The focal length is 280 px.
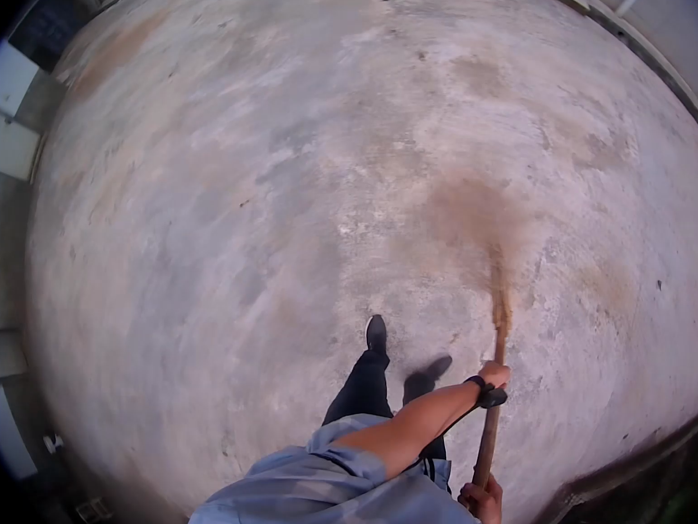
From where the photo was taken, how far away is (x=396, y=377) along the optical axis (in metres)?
1.353

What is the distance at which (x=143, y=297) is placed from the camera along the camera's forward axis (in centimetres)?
150.7

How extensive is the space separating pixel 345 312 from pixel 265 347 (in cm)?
47.9

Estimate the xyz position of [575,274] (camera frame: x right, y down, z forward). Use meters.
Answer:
(1.386, 0.099, 1.290)

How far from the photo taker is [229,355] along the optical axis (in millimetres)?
1411

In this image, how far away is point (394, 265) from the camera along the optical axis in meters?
1.376

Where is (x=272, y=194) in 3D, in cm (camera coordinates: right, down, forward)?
(-42.9, -36.8, 146.4)

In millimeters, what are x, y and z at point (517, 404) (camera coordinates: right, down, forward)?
(992, 882, 1284)

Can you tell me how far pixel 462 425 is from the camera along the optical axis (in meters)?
1.315

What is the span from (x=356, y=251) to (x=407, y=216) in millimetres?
314

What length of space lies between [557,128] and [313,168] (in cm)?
163.1

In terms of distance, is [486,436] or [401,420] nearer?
[401,420]

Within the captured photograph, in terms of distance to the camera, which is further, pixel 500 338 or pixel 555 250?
pixel 555 250

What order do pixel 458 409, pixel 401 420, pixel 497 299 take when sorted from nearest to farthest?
1. pixel 401 420
2. pixel 458 409
3. pixel 497 299

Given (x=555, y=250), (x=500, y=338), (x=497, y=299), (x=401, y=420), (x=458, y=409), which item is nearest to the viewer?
(x=401, y=420)

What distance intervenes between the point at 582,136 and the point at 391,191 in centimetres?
148.8

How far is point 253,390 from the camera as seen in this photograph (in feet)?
4.550

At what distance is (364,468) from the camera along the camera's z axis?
0.206 metres

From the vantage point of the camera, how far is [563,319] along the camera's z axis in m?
1.289

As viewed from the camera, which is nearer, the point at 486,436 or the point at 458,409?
the point at 458,409

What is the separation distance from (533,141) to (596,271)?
0.951 m

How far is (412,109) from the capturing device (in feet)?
4.681

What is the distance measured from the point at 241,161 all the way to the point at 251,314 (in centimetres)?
88.8
